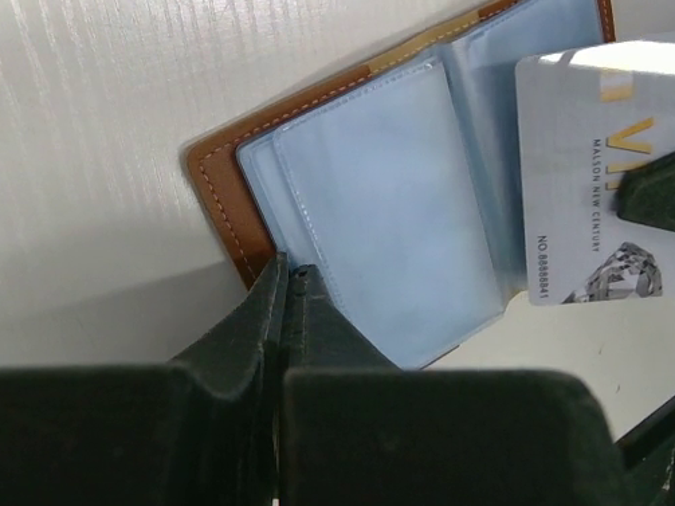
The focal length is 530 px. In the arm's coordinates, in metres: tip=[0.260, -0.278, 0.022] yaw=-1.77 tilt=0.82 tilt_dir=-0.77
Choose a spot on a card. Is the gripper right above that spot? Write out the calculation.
Card: pixel (605, 109)
Going straight down, the gripper lands at: (285, 267)
Offset right in the image ≈ 0.082 m
Offset up in the image ≈ 0.046 m
Image right, in the arm's axes = (cos(yaw), sin(yaw)) = (cos(-1.77), sin(-1.77)) = (-0.198, -0.980)
Image up, in the arm's axes = (-sin(yaw), cos(yaw)) = (0.980, -0.198)
Move = offset right × image right + offset up × image up = 0.082 × (-0.198, -0.980) + 0.046 × (0.980, -0.198) = (0.029, -0.089) m
New position = tip + move = (0.260, -0.278) + (0.029, -0.089) = (0.289, -0.367) m
Length of the move = √(0.029² + (-0.089)²) = 0.094 m
Lined up (within 0.02 m)? 0.094 ≥ 0.02, so no
